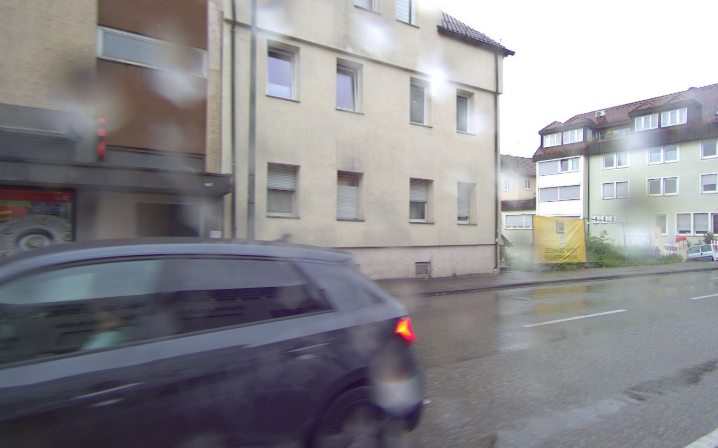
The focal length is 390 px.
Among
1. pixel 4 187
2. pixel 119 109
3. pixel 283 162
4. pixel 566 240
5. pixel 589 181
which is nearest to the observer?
pixel 4 187

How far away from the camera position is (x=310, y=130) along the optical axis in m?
10.3

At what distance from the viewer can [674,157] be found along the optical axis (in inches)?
1294

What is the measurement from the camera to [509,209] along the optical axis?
4595cm

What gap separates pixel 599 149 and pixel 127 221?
40.9 meters

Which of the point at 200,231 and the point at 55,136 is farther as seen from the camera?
the point at 200,231

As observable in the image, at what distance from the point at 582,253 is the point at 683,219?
2413 centimetres

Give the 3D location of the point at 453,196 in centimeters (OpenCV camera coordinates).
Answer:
(306, -85, 1263)

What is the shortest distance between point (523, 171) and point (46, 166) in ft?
183

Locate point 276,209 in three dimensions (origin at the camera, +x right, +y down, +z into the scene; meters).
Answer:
(-2.12, -0.35, 10.29)

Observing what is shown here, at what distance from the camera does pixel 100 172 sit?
24.1ft

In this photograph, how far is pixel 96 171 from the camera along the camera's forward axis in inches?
285

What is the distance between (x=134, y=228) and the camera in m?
8.61

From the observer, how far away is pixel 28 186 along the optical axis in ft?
24.9

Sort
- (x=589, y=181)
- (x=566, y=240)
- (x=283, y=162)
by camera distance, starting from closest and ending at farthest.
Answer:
(x=283, y=162) → (x=566, y=240) → (x=589, y=181)

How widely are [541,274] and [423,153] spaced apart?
5499mm

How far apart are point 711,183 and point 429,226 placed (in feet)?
106

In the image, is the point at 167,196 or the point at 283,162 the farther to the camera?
the point at 283,162

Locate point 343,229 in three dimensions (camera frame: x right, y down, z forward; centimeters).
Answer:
(-41, 14, 1073)

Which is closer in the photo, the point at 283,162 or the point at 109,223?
the point at 109,223

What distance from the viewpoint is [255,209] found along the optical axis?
9.57 meters

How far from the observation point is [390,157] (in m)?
11.5

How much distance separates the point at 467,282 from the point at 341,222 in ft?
16.3
